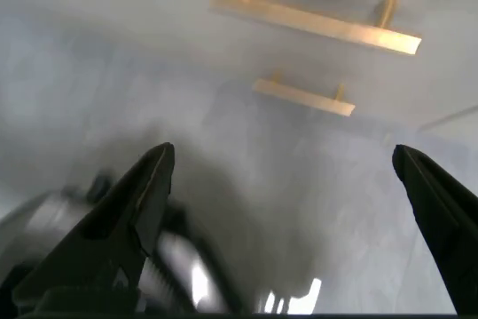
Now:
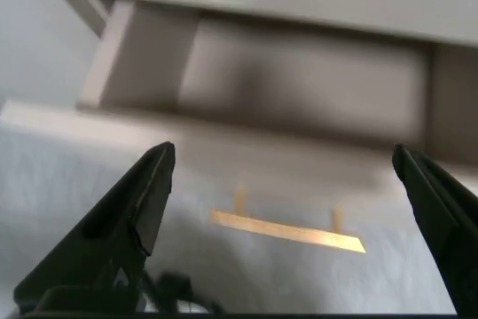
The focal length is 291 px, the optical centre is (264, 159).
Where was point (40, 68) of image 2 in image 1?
out of view
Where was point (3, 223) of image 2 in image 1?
[3, 127]
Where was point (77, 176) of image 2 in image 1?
[74, 85]
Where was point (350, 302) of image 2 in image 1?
[349, 250]
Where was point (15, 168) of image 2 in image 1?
[11, 70]
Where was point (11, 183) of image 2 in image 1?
[8, 86]
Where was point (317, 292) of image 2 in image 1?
[315, 235]
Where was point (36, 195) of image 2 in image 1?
[34, 101]
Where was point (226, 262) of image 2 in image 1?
[224, 193]
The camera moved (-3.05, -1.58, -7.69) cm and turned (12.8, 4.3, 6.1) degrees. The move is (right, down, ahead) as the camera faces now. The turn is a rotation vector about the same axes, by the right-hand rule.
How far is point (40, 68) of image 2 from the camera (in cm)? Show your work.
Same point in image 1: out of view, so can't triangulate
Estimated depth ≈ 32.9 cm
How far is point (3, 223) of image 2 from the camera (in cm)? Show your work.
Same point in image 1: (3, 127)
Lens distortion: small
Without the rotation = (3, 127) rotated by (-12.8, -4.3, -6.1) degrees = (-41, 224)
Shift in x = -41 - 3 = -44 px
Pixels from centre = -41 - 264 = -305 px
Depth = (focal length * move right - pixels from centre * move ahead) / shift = (291 * (-3.05) - (-305) * (-7.69)) / (-44) = (-887.55 - 2345.45) / (-44) = -3233 / (-44) = 73.5 cm
